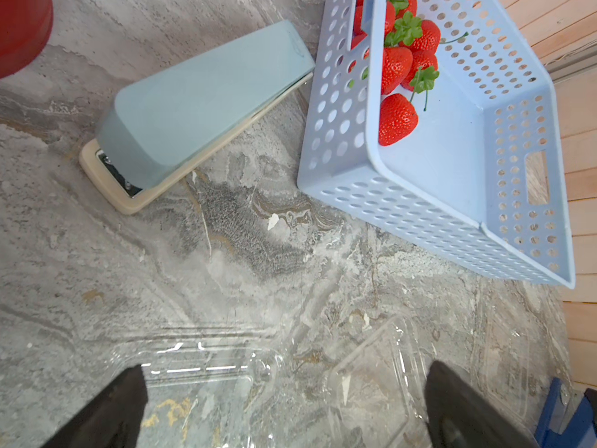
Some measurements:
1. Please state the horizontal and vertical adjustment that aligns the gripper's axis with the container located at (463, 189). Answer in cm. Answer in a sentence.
To center the container located at (463, 189) on the tool axis, the gripper moves 22.3 centimeters to the right and 7.1 centimeters down.
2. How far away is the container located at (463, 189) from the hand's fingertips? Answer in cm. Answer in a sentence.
The straight-line distance between the gripper tips and the container located at (463, 189) is 36.8 centimeters.
